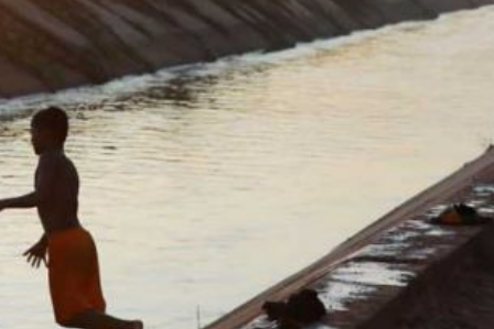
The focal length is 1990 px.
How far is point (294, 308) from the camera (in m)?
8.45
